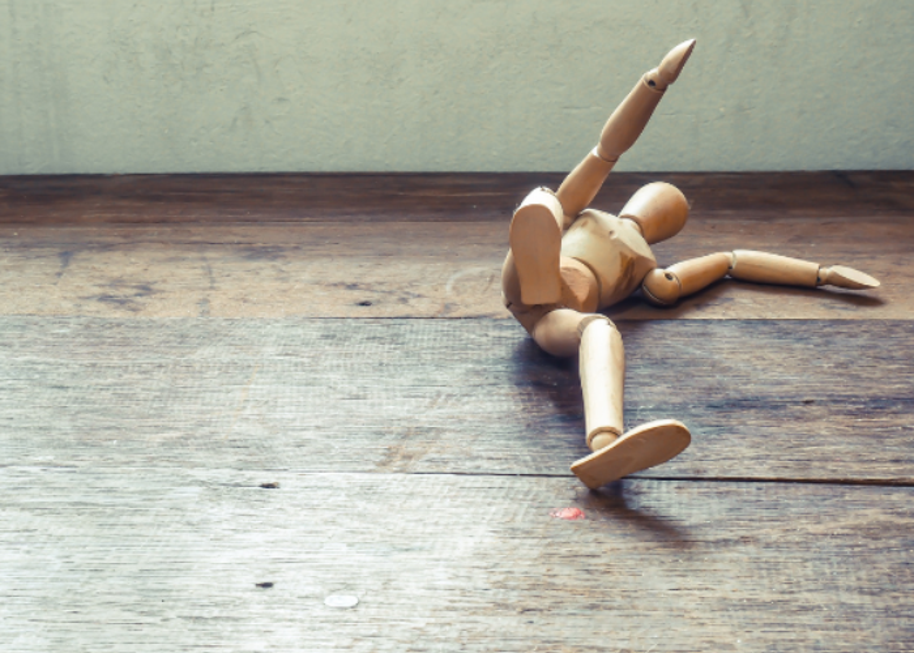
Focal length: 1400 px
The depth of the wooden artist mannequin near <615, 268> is 68.7 cm.
